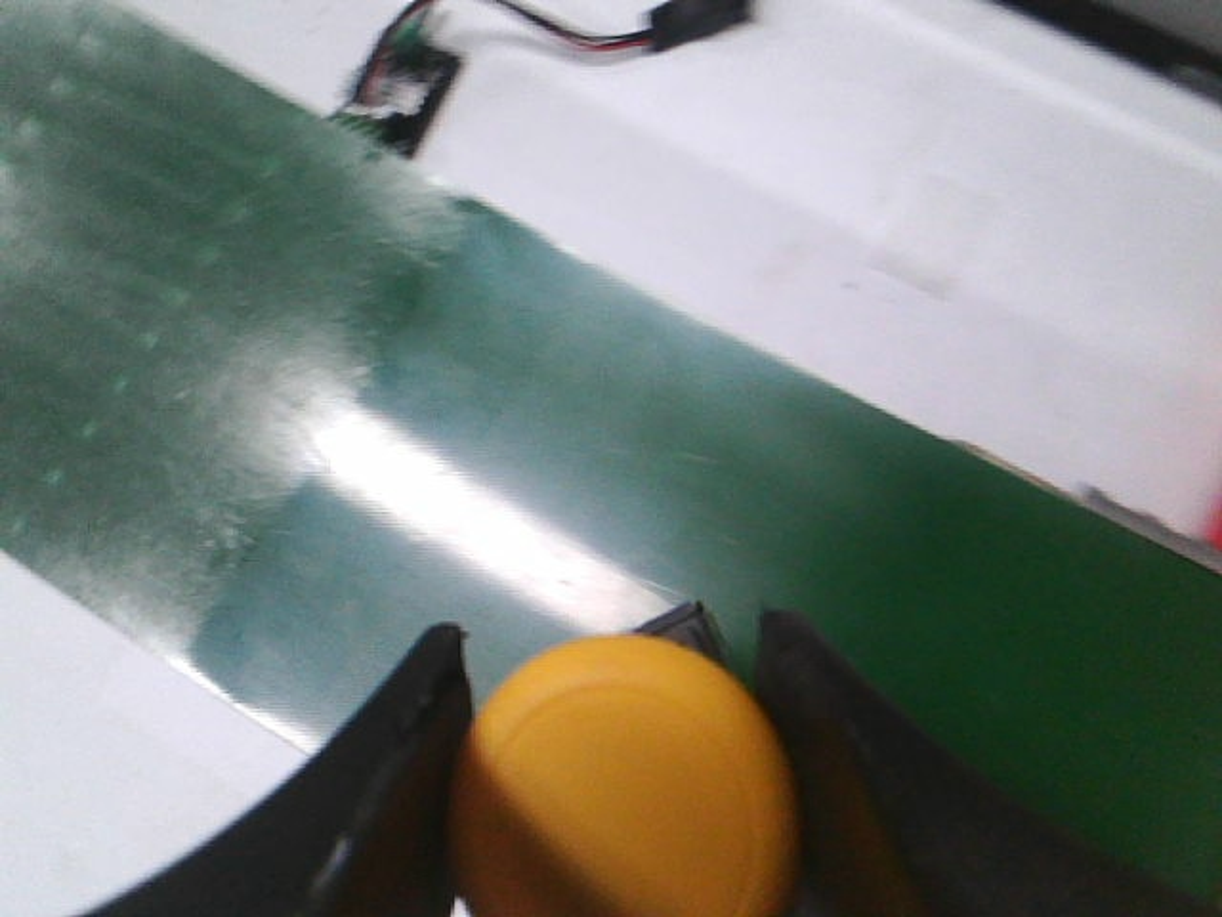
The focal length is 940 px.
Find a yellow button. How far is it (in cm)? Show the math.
Location: (625, 782)
Endpoints: (455, 776), (791, 776)
Apparent span = 791 - 455 = 336 px
True span ≈ 3.4 cm
Depth = focal length * true span / apparent span = 940 * 3.4 / 336 = 9.5 cm
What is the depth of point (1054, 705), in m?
0.23
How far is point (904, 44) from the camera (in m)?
0.34
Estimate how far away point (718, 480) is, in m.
0.24
